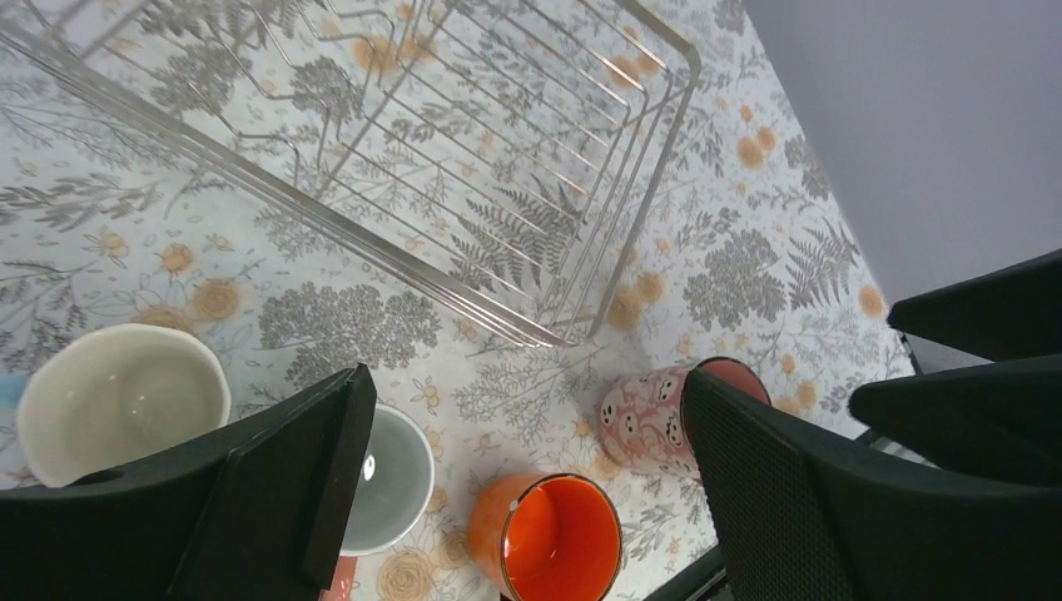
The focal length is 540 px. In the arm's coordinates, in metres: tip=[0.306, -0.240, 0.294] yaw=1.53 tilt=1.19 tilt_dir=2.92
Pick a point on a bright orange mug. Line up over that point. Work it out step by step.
Bright orange mug: at (544, 529)
Spot straight below the gripper: (401, 419)
Offset right in the image ~ 0.133 m
Offset up in the image ~ -0.075 m
Image right, in the arm's axes = (cos(yaw), sin(yaw)) = (cos(1.53), sin(1.53)) = (0.041, 0.999)
Image up, in the arm's axes = (-sin(yaw), cos(yaw)) = (-0.999, 0.041)
Move = offset right * image right + offset up * image up = 0.133 * (0.041, 0.999) + (-0.075) * (-0.999, 0.041) = (0.080, 0.130) m
New position = tip + move = (0.306, -0.240) + (0.080, 0.130) = (0.386, -0.110) m
Distance to move = sqrt(0.080**2 + 0.130**2) = 0.153 m
Lined up to begin with (within 0.02 m)? 0.153 >= 0.02, so no
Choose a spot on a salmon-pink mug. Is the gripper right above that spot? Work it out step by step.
Salmon-pink mug: at (643, 431)
Spot straight below the gripper: (401, 419)
Offset right in the image ~ 0.187 m
Offset up in the image ~ -0.001 m
Image right, in the arm's axes = (cos(yaw), sin(yaw)) = (cos(1.53), sin(1.53)) = (0.041, 0.999)
Image up, in the arm's axes = (-sin(yaw), cos(yaw)) = (-0.999, 0.041)
Move = offset right * image right + offset up * image up = 0.187 * (0.041, 0.999) + (-0.001) * (-0.999, 0.041) = (0.009, 0.187) m
New position = tip + move = (0.306, -0.240) + (0.009, 0.187) = (0.315, -0.053) m
Distance to move = sqrt(0.009**2 + 0.187**2) = 0.187 m
Lined up (within 0.02 m)? 0.187 >= 0.02, so no
